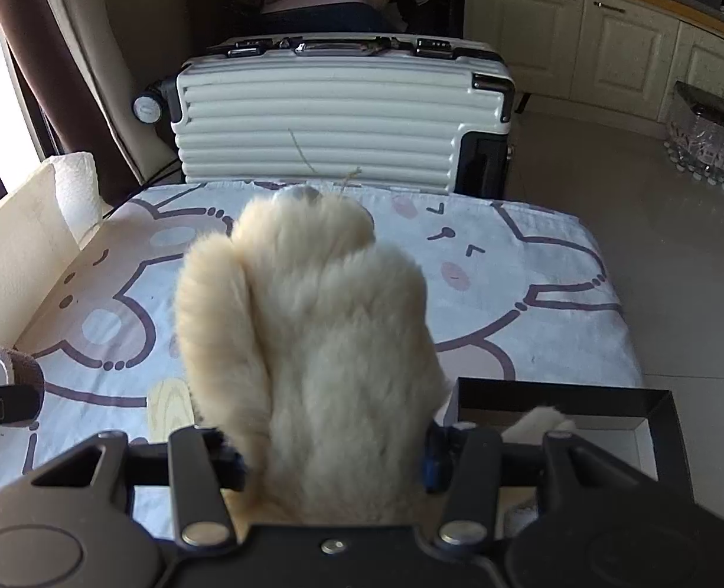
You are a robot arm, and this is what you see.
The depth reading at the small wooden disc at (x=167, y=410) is 0.350m.
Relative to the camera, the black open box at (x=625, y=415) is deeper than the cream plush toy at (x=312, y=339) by 0.231m.
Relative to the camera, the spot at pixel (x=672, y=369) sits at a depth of 0.599m.
